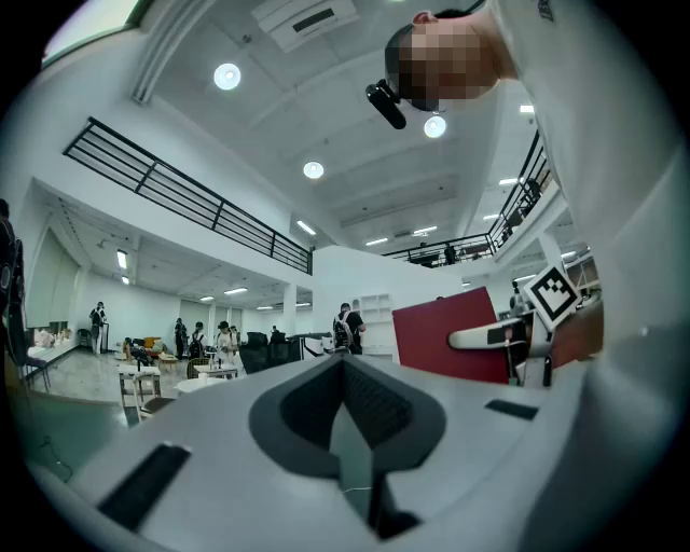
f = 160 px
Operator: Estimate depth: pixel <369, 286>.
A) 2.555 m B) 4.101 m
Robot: B) 4.101 m
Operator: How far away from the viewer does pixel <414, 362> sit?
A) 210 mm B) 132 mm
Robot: A) 210 mm
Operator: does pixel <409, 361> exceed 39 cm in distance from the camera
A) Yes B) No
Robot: B) No
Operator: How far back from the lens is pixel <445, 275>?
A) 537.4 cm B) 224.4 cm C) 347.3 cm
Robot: C) 347.3 cm
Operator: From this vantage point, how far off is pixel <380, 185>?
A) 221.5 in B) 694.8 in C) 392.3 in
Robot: A) 221.5 in
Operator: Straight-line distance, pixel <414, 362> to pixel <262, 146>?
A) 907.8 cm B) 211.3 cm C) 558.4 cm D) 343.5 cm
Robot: C) 558.4 cm
